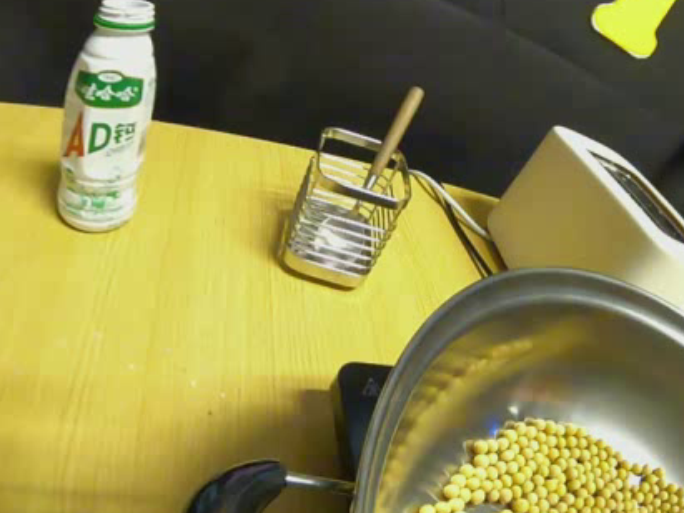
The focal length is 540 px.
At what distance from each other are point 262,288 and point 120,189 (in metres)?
0.141

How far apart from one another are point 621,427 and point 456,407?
115mm

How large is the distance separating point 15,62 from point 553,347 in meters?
0.646

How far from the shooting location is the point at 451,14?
633 millimetres

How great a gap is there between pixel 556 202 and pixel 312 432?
357 millimetres

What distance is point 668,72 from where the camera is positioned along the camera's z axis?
30.25 inches

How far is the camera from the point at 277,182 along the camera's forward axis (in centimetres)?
54.8

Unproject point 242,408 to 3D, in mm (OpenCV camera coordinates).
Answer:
(-61, 107, 313)

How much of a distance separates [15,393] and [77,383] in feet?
0.128

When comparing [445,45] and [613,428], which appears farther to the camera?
[445,45]

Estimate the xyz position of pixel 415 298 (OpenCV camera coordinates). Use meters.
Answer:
(0.066, 0.042, 0.470)

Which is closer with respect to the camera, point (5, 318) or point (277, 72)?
point (5, 318)

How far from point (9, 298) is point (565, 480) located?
356 mm

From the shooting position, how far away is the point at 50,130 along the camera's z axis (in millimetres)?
490

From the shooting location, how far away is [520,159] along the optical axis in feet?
2.698

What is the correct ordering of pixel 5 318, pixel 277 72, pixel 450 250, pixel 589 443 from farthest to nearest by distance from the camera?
1. pixel 277 72
2. pixel 450 250
3. pixel 5 318
4. pixel 589 443

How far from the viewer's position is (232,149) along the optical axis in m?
0.578

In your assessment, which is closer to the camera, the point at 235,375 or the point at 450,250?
the point at 235,375

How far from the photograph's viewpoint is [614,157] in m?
0.541

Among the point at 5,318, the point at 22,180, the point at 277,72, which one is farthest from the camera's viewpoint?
the point at 277,72

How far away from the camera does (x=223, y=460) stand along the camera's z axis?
277mm

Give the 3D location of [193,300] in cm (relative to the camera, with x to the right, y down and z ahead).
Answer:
(-10.7, 3.5, 37.2)

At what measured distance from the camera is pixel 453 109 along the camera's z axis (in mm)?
735
